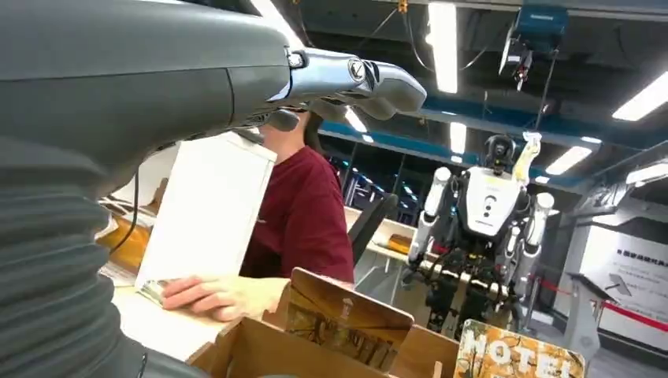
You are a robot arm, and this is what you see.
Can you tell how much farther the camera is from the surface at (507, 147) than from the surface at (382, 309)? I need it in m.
Around 1.923 meters.
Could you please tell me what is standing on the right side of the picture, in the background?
A humanoid robot
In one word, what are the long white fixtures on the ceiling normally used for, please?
Lighting
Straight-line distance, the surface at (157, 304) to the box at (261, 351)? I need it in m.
Around 0.324 meters.
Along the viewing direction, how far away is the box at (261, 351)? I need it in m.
Around 0.164 meters.
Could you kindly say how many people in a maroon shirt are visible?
There is one person in a maroon shirt.
